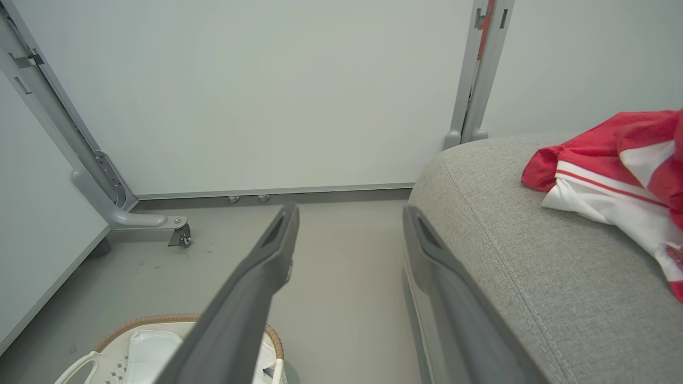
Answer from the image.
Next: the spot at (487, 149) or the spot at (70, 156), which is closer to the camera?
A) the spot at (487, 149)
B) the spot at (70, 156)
A

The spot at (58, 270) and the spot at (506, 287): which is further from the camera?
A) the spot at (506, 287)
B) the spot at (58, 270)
B

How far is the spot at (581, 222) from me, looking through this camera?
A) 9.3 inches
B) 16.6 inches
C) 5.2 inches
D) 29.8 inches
A

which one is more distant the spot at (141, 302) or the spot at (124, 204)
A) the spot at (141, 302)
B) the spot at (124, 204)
B

